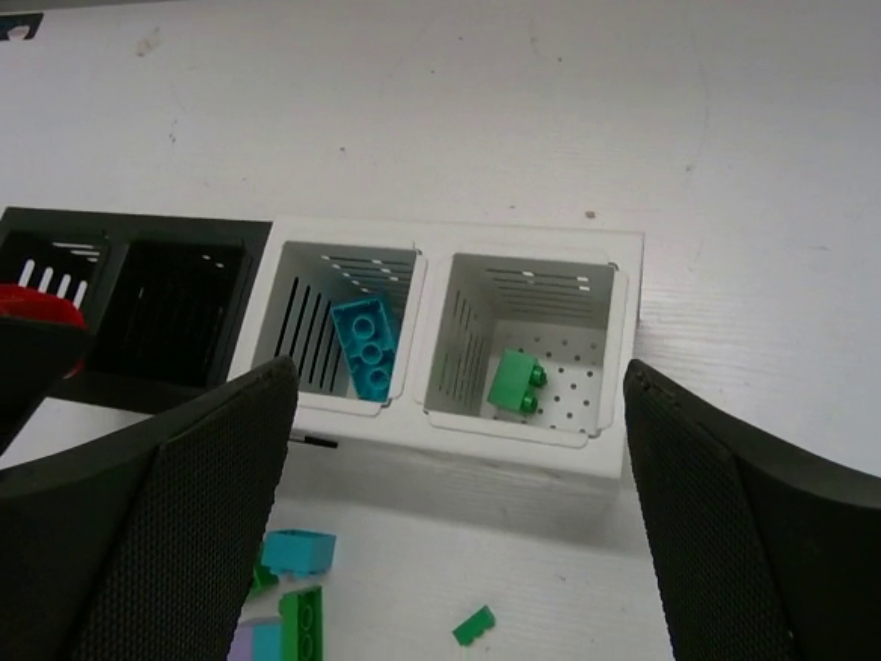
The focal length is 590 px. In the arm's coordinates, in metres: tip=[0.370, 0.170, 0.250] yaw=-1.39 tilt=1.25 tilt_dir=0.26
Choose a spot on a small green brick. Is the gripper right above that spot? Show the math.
Small green brick: at (521, 373)
Where the gripper would land: (527, 432)
Offset right in the picture ≈ -0.016 m
Offset up in the picture ≈ 0.043 m
Picture right, in the arm's axes = (cos(yaw), sin(yaw)) = (cos(-1.39), sin(-1.39)) = (0.180, -0.984)
Picture up, in the arm's axes = (-sin(yaw), cos(yaw)) = (0.984, 0.180)
Move = offset right × picture right + offset up × picture up = -0.016 × (0.180, -0.984) + 0.043 × (0.984, 0.180) = (0.039, 0.023) m
New position = tip + move = (0.370, 0.170) + (0.039, 0.023) = (0.409, 0.193) m
Distance to move = √(0.039² + 0.023²) = 0.045 m
Lined up (within 0.02 m)? 0.045 ≥ 0.02, so no
